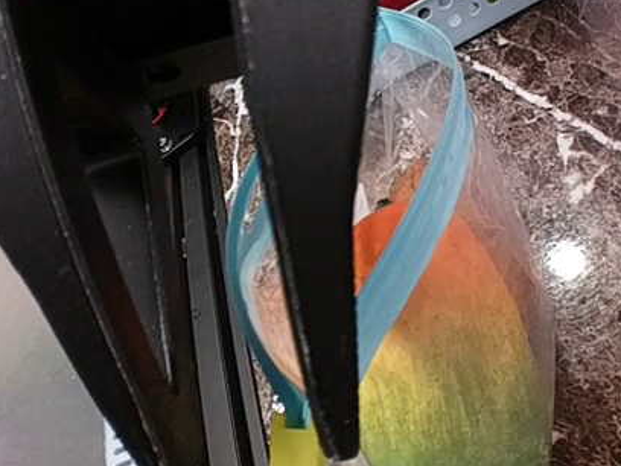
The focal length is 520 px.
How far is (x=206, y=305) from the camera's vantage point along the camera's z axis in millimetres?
325

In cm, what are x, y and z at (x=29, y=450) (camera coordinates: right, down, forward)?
(-22.4, 17.5, 35.2)

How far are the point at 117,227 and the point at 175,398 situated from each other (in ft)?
0.106

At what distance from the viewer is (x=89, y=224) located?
5.9 cm

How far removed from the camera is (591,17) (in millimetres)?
267

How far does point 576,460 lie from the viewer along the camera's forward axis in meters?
0.171

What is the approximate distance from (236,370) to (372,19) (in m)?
0.259

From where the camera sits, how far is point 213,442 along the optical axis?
0.880 ft

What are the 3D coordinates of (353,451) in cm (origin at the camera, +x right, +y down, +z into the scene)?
(0.6, 2.9, 6.5)

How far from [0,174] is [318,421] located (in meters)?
0.049

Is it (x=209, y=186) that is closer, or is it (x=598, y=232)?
(x=598, y=232)

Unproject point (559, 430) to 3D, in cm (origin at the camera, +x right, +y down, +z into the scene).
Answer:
(9.9, 7.8, 18.1)

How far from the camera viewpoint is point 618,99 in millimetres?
234

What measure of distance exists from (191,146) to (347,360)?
39.2cm

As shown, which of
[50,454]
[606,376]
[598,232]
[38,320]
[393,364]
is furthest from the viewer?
[38,320]

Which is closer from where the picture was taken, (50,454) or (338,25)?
(338,25)

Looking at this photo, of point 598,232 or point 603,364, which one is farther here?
point 598,232

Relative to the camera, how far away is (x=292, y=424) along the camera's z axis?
8.1 centimetres

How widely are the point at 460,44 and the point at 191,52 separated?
0.864ft

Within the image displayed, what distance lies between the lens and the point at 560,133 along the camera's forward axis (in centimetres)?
24.5

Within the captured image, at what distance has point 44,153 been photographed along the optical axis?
52 millimetres

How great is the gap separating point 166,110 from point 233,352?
0.267 meters

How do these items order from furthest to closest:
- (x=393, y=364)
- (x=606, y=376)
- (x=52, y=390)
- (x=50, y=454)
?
(x=52, y=390) > (x=50, y=454) > (x=606, y=376) > (x=393, y=364)
